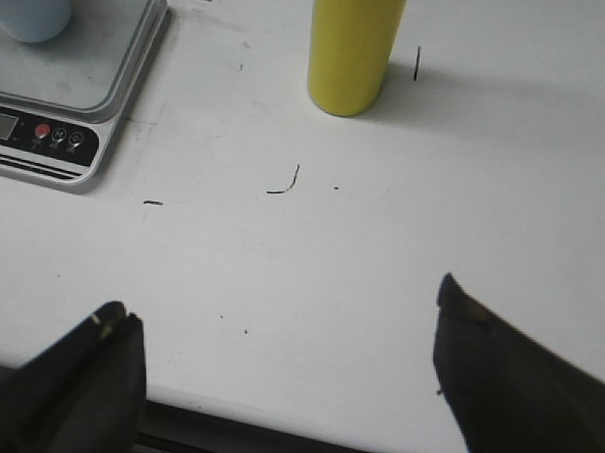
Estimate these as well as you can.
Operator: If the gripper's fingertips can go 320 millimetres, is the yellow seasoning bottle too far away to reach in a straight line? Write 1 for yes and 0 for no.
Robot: 0
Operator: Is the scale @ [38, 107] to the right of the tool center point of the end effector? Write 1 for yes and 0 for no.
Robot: 0
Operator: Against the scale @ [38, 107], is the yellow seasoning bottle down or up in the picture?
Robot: up
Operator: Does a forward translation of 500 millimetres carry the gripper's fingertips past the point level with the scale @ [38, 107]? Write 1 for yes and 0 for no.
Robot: 1
